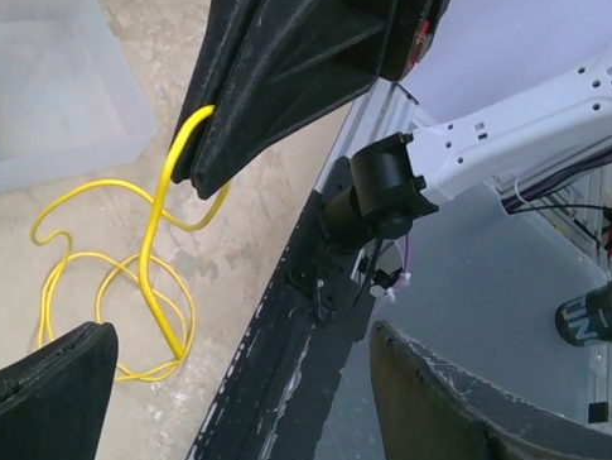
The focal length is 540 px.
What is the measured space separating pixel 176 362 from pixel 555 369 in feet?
1.833

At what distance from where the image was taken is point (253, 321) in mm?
531

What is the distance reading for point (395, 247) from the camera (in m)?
0.652

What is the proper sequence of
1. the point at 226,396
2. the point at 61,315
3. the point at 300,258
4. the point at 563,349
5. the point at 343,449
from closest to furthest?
the point at 61,315
the point at 226,396
the point at 343,449
the point at 300,258
the point at 563,349

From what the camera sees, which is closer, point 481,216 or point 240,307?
point 240,307

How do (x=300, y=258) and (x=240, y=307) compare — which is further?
(x=300, y=258)

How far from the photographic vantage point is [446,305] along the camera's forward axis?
2.280 feet

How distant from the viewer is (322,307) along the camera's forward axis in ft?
1.879

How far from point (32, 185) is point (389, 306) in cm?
40.1

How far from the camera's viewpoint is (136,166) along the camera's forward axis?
1.725 feet

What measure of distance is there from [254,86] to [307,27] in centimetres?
2.5

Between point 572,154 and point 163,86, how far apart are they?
0.570 metres

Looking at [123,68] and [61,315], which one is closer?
[61,315]

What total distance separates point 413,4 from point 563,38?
2.013 ft

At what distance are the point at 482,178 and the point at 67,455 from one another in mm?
455

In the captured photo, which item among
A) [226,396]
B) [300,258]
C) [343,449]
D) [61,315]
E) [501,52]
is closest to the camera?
[61,315]

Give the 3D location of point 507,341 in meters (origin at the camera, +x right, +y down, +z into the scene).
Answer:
(0.268, 0.149, 0.737)

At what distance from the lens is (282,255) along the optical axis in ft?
1.912

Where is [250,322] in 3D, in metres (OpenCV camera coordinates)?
(-0.055, 0.091, 0.530)

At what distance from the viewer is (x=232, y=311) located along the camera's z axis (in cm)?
52.5

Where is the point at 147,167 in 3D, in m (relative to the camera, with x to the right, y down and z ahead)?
(-0.159, -0.062, 0.531)

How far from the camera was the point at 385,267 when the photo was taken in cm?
63.6

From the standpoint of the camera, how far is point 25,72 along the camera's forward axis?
0.493m
